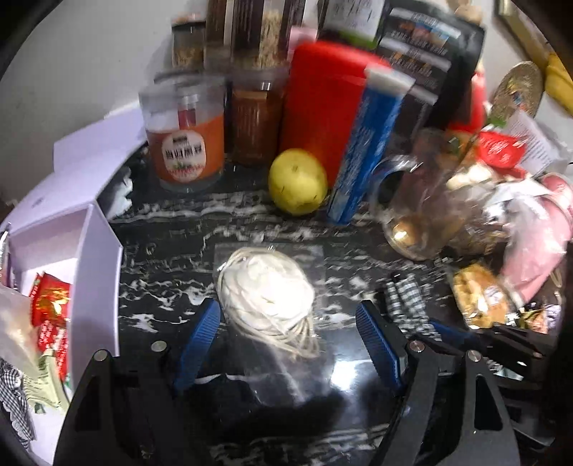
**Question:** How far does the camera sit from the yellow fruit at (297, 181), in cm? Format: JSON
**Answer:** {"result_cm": 17.4}

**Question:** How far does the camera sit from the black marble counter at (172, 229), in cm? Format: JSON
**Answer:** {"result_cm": 18.2}

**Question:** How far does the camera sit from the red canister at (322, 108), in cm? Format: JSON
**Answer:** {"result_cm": 16.4}

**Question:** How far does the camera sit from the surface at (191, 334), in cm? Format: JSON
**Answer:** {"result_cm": 8.0}

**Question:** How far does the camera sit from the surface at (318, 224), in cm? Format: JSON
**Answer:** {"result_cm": 20.9}

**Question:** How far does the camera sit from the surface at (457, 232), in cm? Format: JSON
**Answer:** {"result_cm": 16.7}

